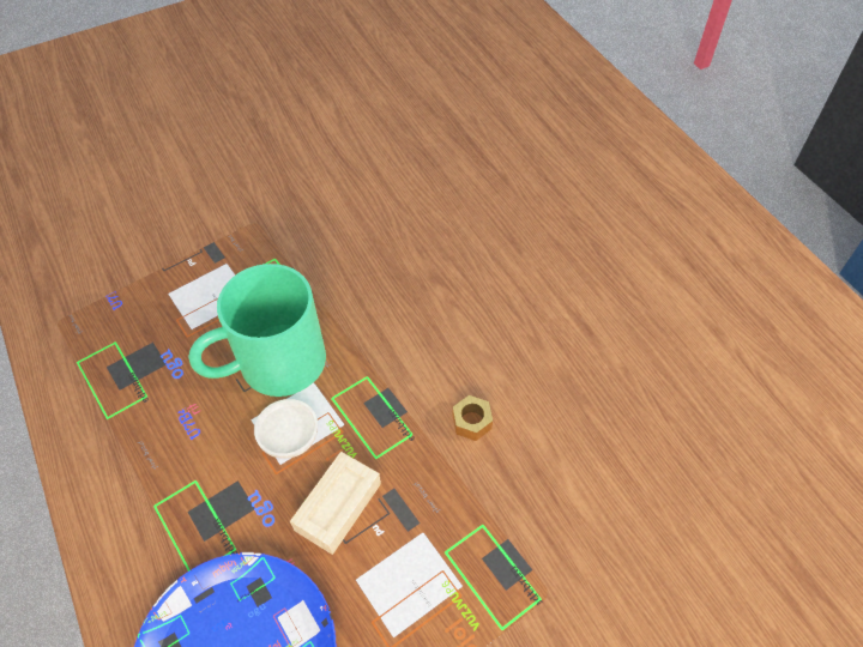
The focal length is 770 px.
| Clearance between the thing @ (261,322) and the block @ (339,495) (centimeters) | 8.3 |
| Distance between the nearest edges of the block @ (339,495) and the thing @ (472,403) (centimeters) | 7.9 |
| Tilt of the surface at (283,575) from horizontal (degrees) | 39 |
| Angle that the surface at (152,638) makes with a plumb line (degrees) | 51 |
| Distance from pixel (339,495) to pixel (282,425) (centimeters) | 9.4 |
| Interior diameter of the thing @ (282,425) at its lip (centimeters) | 5.1 |
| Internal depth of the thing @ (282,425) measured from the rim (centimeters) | 0.7 |
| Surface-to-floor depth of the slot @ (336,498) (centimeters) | 0.3 |
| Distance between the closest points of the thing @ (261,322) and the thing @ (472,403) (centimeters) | 12.9 |
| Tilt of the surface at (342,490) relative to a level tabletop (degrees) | 0 |
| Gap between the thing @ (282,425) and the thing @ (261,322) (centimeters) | 0.9 |
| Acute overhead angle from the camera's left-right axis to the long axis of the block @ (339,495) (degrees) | 59 |
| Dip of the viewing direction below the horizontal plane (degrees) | 56 |
